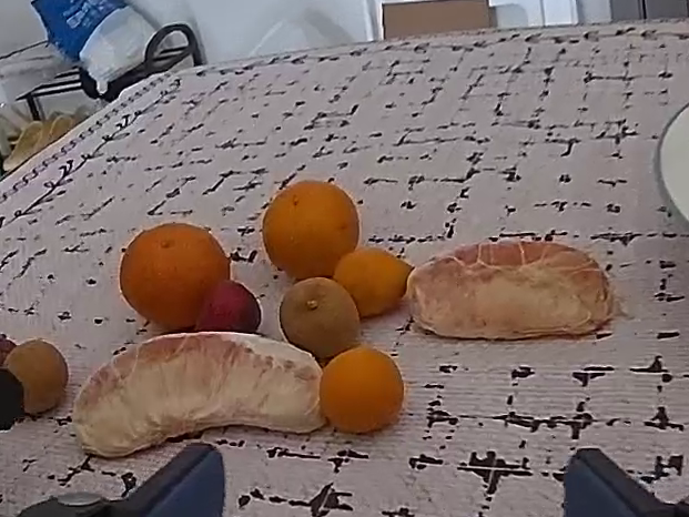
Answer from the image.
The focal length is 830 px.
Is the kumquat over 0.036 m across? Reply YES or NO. NO
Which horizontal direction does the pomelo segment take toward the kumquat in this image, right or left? right
